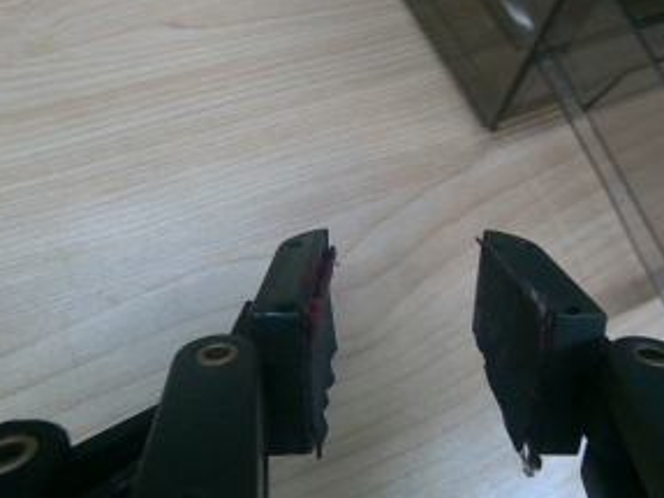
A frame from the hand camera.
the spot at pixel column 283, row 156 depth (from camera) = 173 mm
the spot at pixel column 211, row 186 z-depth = 167 mm
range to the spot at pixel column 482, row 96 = 175 mm
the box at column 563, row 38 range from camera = 133 mm
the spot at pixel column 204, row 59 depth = 187 mm
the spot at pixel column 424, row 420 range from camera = 142 mm
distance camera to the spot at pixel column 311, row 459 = 138 mm
